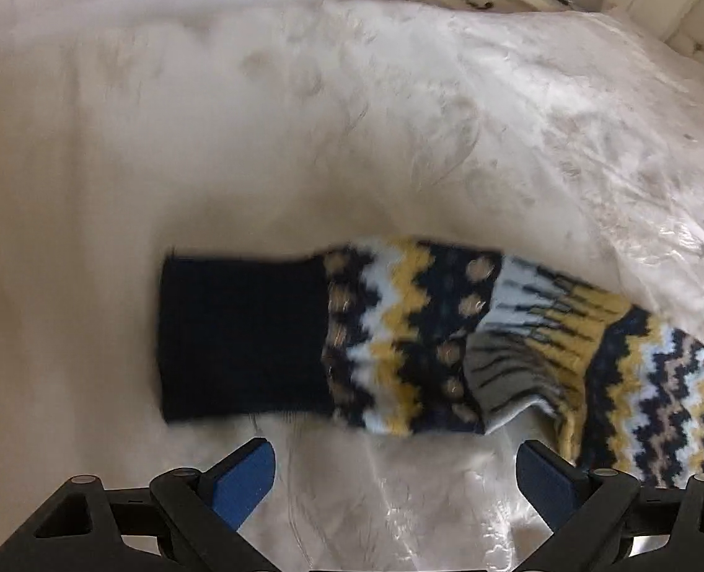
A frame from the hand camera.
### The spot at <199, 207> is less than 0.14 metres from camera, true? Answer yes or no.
No

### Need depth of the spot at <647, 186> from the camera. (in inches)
Approximately 16 inches

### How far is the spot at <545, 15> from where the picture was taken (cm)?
Approximately 68 centimetres

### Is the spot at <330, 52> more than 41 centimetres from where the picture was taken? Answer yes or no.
No

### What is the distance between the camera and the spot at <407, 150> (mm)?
Approximately 280 millimetres

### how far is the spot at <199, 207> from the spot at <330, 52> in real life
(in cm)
Approximately 17 centimetres

